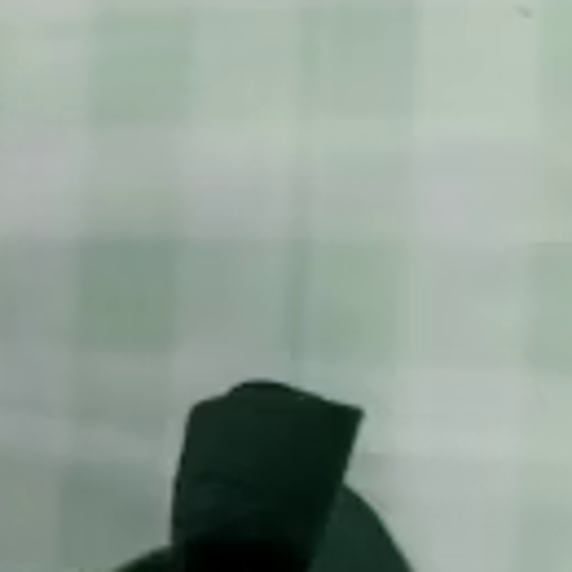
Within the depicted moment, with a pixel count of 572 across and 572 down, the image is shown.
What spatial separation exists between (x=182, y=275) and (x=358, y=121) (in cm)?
8.1

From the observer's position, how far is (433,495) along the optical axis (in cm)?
32.9

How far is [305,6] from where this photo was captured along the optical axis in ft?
1.21

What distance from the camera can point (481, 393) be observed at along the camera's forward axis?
33.1cm

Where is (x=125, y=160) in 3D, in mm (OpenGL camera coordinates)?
(-59, 46, -377)

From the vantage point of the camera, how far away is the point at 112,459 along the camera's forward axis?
1.181 ft

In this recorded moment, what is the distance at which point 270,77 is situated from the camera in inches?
14.49

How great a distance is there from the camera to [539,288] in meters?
0.33

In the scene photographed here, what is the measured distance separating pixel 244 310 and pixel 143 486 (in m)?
0.07

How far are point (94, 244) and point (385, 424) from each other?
127mm

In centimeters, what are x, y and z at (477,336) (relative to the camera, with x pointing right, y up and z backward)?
(6.2, -1.7, -33.4)

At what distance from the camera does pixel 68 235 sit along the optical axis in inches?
14.88

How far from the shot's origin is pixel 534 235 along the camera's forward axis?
33.6cm

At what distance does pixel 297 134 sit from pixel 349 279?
0.181ft

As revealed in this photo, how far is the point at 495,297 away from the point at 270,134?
97 mm

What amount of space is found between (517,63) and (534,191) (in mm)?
43

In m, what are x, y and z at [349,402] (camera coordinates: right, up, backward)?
(0.022, -0.039, -0.341)

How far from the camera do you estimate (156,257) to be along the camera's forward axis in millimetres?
368
